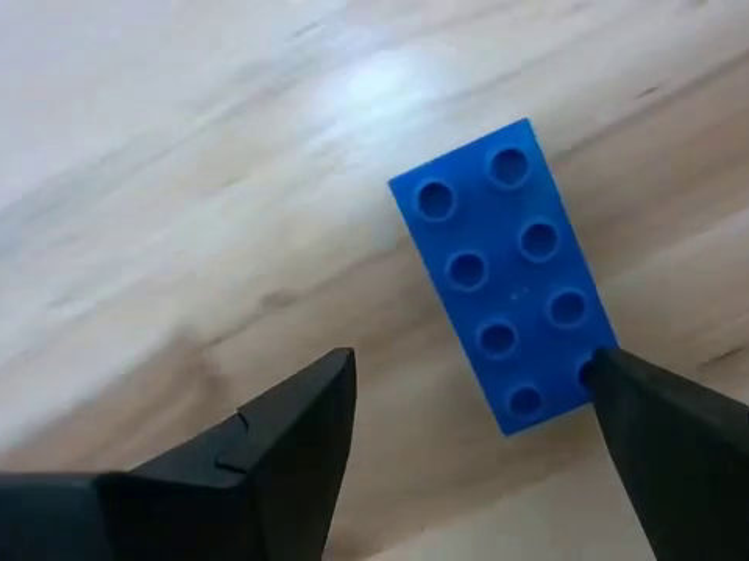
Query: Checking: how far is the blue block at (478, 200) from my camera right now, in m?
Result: 0.103 m
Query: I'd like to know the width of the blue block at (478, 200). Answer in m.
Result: 0.030 m
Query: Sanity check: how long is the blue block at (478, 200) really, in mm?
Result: 60 mm
